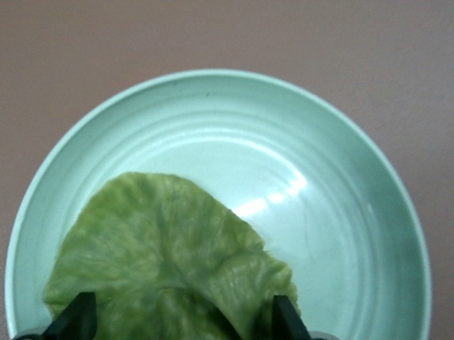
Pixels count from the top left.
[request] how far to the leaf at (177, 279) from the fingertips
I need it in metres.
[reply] roughly 0.025m
